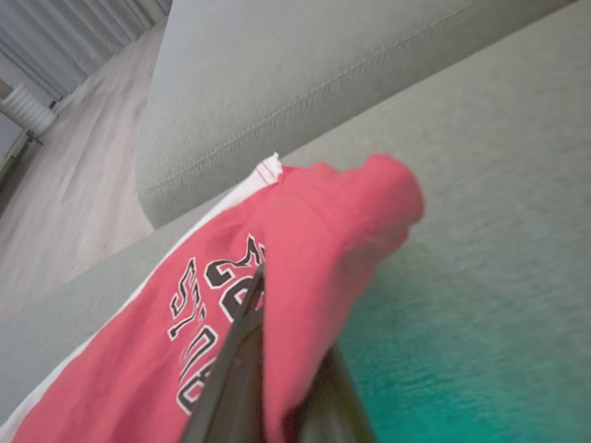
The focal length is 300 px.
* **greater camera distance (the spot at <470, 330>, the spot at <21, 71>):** the spot at <21, 71>
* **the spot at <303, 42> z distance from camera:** 356 mm
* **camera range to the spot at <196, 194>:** 380 mm
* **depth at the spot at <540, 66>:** 175 mm
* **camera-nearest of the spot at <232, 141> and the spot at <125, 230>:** the spot at <232, 141>
